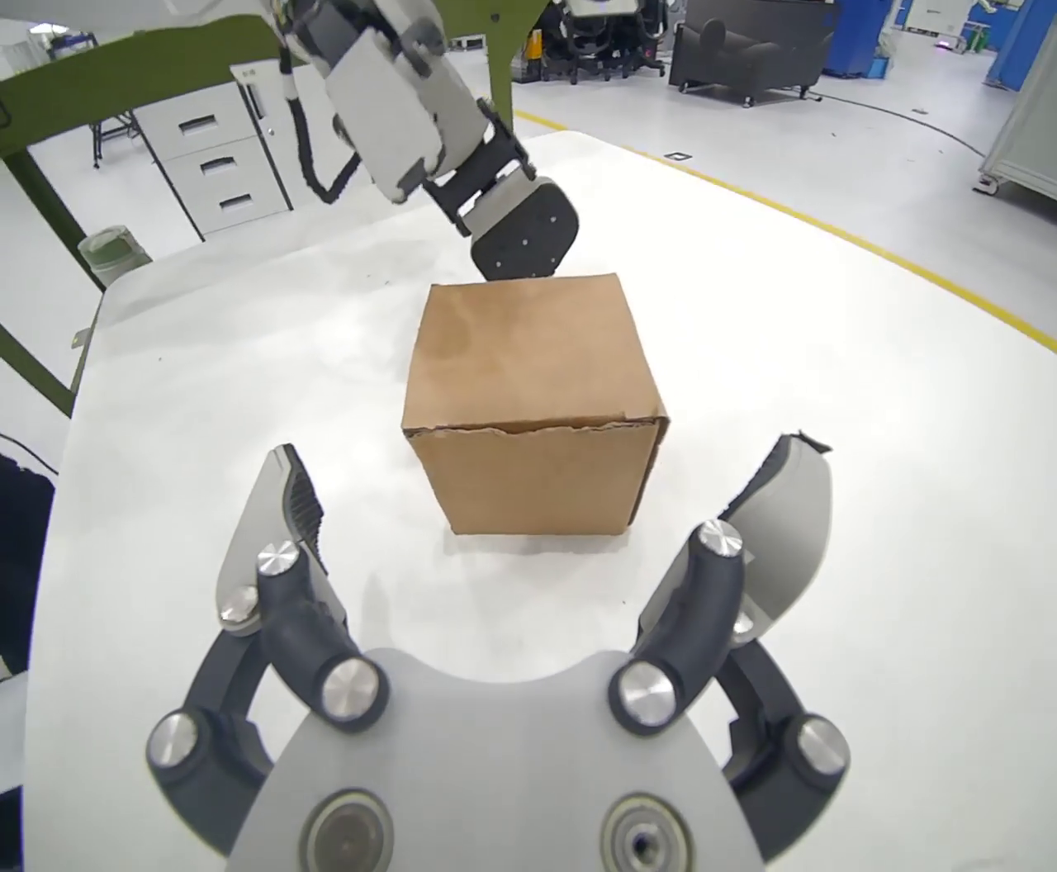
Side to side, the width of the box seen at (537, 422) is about 8 centimetres.
